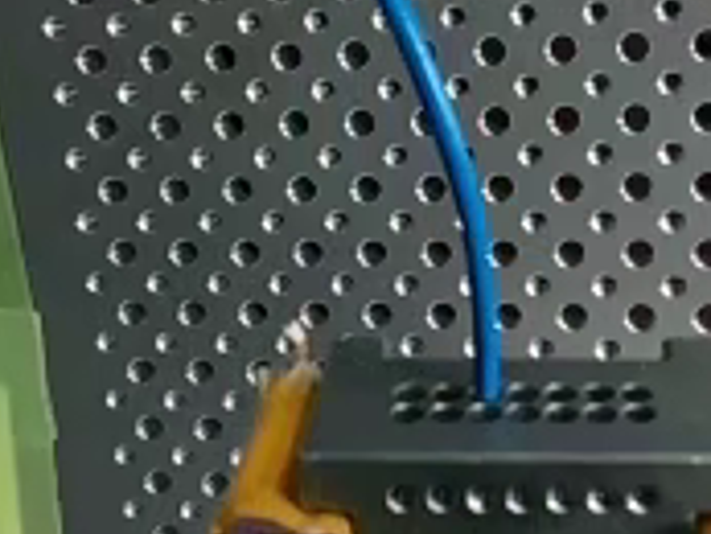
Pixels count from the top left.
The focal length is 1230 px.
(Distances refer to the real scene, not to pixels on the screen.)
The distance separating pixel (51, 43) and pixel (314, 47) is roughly 3.2 in.
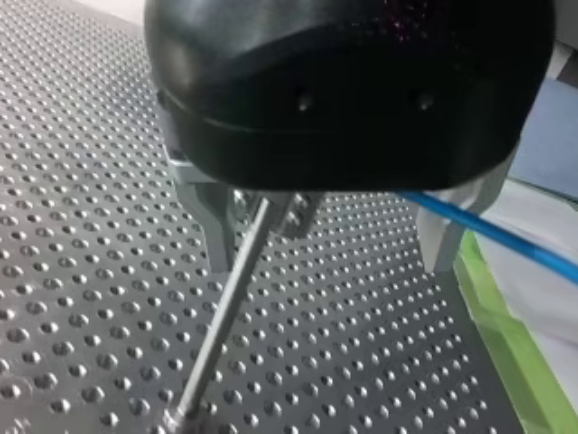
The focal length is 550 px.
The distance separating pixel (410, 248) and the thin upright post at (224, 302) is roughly 11.9 in.
